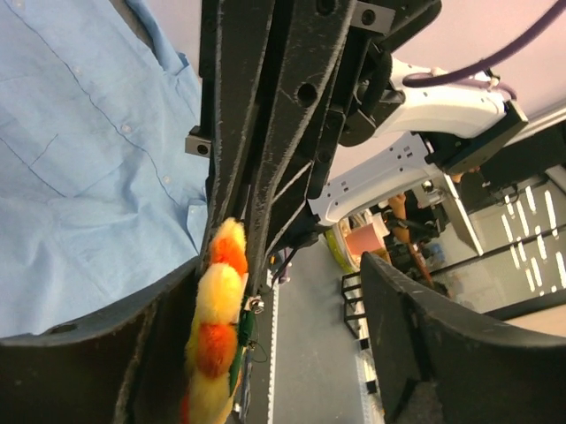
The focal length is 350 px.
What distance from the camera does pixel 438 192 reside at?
1.131m

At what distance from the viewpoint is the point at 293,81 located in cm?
13.1

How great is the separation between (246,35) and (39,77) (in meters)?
0.368

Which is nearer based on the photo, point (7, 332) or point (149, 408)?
point (149, 408)

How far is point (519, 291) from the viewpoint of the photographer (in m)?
3.850

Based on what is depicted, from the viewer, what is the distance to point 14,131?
32.5cm

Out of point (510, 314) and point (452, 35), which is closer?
point (452, 35)

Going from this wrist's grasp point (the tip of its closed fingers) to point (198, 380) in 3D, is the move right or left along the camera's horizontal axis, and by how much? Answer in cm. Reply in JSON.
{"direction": "left", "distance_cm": 2.1}

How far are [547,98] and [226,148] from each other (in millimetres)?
912

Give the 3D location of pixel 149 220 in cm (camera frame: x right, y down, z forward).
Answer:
(-17.0, 0.8, 42.6)

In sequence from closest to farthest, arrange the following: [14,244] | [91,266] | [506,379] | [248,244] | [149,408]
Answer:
[506,379] < [149,408] < [248,244] < [14,244] < [91,266]

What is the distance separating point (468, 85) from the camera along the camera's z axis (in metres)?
0.366

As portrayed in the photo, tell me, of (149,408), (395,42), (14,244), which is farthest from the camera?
(14,244)

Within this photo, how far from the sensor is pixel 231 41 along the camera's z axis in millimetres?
129

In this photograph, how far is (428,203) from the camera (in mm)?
1142

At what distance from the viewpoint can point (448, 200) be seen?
1.117 m

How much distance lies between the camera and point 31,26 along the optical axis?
39.8cm

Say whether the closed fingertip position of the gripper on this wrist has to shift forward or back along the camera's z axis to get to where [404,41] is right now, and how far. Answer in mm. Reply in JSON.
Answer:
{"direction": "forward", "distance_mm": 87}

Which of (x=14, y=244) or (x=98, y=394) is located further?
(x=14, y=244)

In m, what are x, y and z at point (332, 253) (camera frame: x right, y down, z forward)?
(0.134, 0.118, 1.034)

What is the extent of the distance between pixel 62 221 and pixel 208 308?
0.290m

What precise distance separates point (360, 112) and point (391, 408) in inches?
8.21

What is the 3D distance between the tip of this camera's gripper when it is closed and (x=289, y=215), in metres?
0.030

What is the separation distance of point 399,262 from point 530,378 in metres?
4.045

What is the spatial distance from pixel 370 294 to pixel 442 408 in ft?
0.180

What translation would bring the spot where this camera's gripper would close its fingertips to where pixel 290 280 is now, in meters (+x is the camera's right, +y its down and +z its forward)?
(0.007, 0.120, 0.569)

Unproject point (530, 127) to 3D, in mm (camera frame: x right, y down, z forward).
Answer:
(574, -204, 810)
